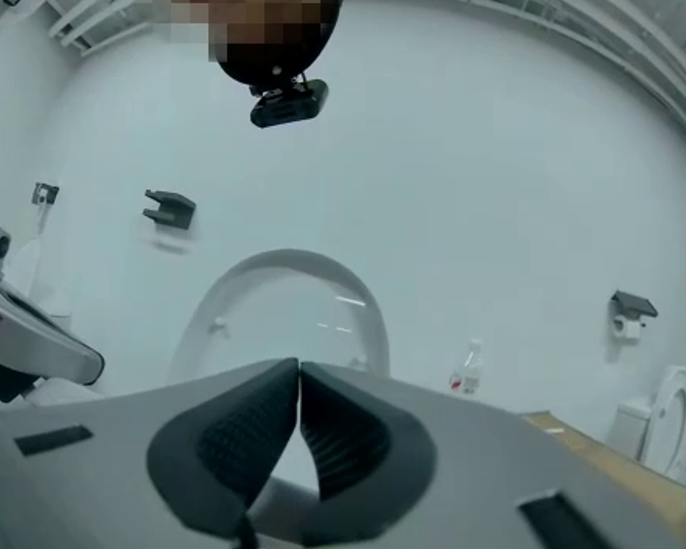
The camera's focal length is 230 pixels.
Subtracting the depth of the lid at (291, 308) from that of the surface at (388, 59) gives 351 mm.
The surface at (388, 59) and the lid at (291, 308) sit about 1073 mm from each other.
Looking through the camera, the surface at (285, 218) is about 687 mm away.
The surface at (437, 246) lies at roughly 679 mm from the camera.
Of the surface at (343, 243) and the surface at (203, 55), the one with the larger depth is the surface at (203, 55).
